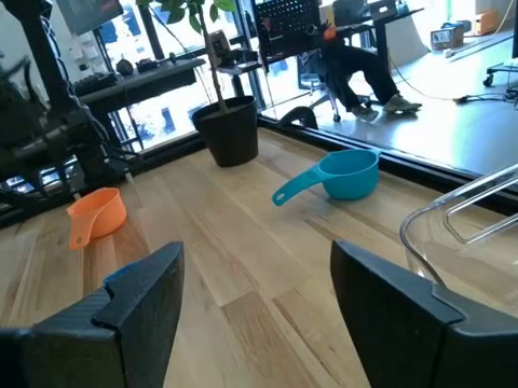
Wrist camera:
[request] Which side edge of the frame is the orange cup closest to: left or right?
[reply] left
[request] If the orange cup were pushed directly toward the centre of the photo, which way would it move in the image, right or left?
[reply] right
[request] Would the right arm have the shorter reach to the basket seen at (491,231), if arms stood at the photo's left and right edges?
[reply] yes
